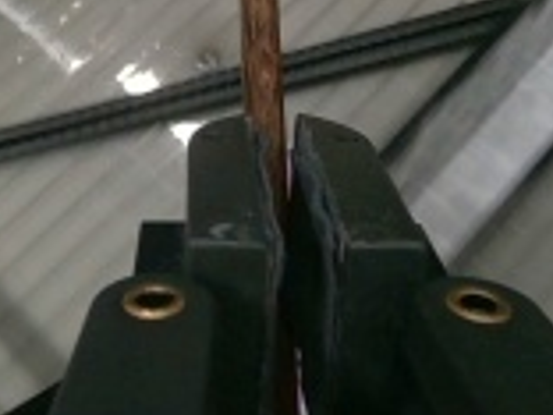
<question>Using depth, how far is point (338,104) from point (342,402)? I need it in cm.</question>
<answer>roughly 16.3 centimetres</answer>
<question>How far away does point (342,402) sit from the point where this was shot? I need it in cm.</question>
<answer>roughly 8.0 centimetres</answer>
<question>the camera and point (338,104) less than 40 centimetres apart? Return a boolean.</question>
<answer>true</answer>
